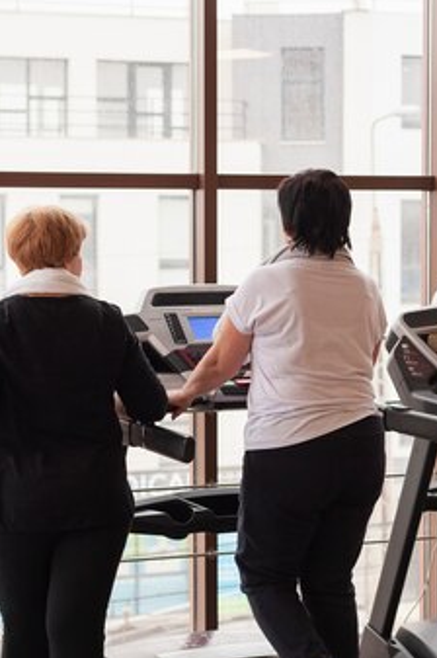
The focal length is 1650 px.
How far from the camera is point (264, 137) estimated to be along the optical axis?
5.91 meters

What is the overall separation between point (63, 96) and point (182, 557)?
1601 mm

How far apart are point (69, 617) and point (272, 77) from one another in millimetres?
2439

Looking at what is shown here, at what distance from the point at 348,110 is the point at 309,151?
21 cm

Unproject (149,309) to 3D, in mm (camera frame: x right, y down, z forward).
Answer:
(-207, -58, 4932)

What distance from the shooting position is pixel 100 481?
4143mm

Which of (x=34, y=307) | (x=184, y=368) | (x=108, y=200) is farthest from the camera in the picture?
(x=108, y=200)

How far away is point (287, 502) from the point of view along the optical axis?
13.9 feet

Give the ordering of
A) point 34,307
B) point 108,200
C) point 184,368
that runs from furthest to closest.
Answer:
1. point 108,200
2. point 184,368
3. point 34,307

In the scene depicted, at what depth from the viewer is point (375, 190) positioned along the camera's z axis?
6.05 metres

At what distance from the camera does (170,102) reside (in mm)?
5785

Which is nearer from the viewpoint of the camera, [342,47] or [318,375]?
[318,375]

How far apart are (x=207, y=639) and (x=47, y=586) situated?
114 cm

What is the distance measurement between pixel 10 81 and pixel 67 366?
1.74 metres

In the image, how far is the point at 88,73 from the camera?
5617 mm

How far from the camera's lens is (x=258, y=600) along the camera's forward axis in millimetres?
4342

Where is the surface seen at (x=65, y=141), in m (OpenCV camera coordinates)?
(-0.52, -0.64, 5.60)

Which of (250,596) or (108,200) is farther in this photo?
(108,200)

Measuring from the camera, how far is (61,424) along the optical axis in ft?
13.4

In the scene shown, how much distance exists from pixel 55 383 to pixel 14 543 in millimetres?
432

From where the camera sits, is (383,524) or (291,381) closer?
(291,381)

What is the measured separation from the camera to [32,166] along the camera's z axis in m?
5.58

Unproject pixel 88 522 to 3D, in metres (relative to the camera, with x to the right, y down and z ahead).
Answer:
(-0.33, 0.49, 4.13)
